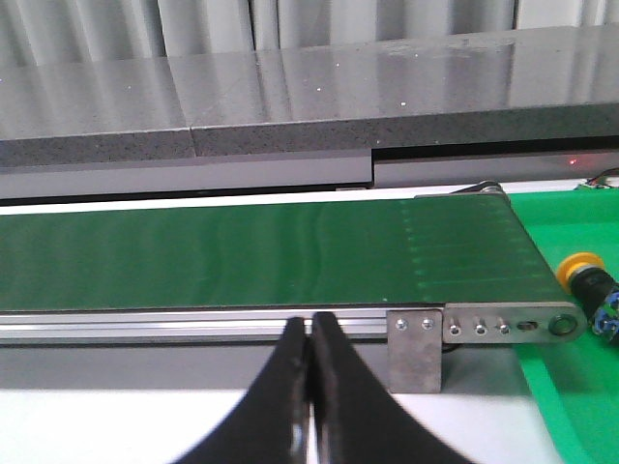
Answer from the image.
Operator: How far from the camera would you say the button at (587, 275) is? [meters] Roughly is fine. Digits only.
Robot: 0.35
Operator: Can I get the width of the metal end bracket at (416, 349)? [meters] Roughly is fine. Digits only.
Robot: 0.03
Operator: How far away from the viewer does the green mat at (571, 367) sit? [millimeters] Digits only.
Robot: 314
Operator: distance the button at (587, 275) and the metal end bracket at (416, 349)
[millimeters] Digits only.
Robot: 153
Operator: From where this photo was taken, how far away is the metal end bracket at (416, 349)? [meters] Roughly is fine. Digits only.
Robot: 0.30
